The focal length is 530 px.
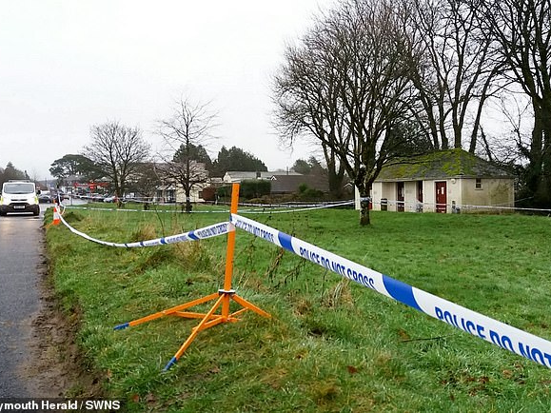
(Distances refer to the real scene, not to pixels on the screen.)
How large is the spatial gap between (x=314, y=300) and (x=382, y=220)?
77.8 feet

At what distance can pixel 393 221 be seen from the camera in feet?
93.7

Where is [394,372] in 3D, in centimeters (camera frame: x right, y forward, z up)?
(83, 369, -116)

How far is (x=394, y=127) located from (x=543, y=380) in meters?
22.1

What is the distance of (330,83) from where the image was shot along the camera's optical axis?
81.0 feet

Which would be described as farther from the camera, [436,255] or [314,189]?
[314,189]

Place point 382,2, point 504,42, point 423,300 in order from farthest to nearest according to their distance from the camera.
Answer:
point 504,42 → point 382,2 → point 423,300

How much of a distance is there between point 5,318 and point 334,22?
73.5 feet

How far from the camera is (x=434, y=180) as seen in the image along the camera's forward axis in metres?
37.9

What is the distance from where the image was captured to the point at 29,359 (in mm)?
4491

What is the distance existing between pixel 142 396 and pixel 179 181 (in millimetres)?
36986

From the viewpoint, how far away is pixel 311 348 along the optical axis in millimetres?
3836

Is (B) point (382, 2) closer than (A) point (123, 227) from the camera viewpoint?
No

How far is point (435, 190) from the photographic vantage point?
3804 centimetres

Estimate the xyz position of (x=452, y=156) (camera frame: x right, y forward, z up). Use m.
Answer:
(12.65, 37.92, 3.57)

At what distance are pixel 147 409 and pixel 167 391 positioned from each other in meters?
0.20

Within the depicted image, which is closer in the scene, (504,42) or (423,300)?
(423,300)

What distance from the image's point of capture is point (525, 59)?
31.0m

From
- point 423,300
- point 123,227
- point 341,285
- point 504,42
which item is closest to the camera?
point 423,300

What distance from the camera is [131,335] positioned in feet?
14.6

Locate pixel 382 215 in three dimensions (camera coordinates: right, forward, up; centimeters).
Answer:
(663, 3298, -56)

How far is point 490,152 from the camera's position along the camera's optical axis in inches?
1348

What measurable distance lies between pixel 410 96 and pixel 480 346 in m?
20.8
